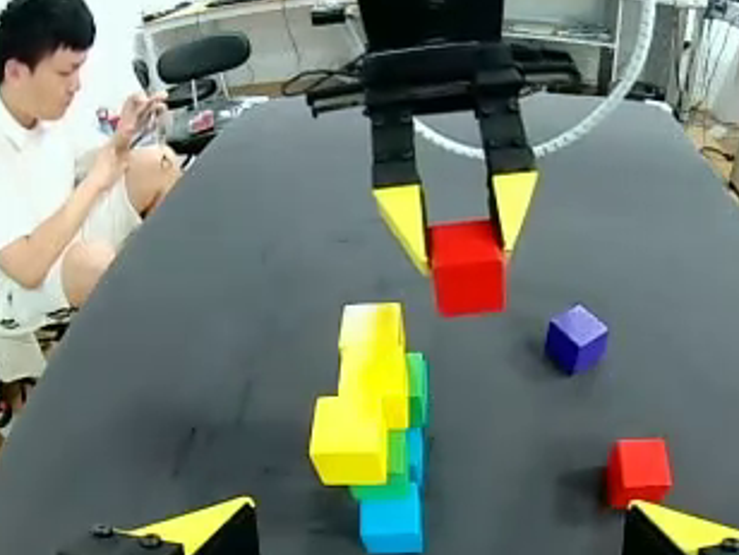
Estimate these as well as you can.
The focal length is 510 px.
Which side of the photo is the purple cube at (x=577, y=339) not on, right or left? Answer: Left
If the loose red cube at (x=637, y=469) were knocked straight sideways toward the farther of the photo's left and right edges, which edge would it head for, left or right? Answer: Left
If the photo were flipped vertically, which side would the loose red cube at (x=637, y=469) be on, right or left? Answer: Right
